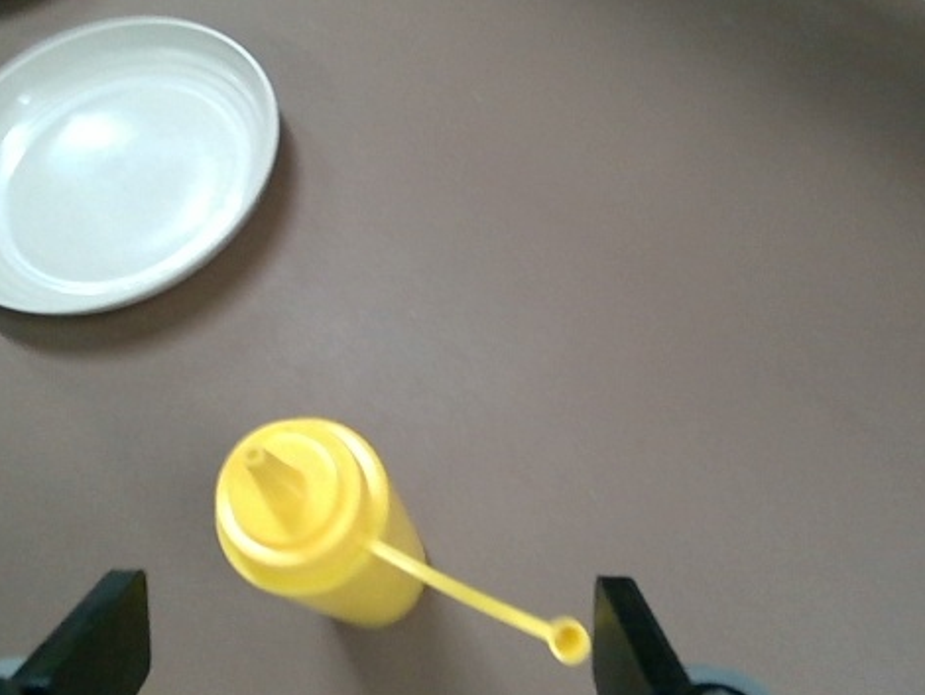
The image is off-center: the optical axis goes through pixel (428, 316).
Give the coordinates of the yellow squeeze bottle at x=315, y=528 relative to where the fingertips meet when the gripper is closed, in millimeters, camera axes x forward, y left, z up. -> [21, 17, 8]
